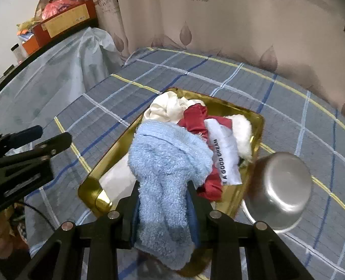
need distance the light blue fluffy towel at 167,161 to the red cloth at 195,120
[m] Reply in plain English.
I'd say 0.075 m.
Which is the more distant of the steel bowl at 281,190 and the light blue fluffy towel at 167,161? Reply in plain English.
Farther: the steel bowl
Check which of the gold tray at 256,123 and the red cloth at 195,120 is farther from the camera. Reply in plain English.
Probably the gold tray.
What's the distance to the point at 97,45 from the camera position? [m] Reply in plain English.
0.662 m or so.
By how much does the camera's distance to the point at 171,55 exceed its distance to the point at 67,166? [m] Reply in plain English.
That's about 0.226 m.
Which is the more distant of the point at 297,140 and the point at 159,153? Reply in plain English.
The point at 297,140, by depth.
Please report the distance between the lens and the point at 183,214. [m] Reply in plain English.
It's about 0.092 m away.
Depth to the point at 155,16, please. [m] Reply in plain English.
About 0.436 m.
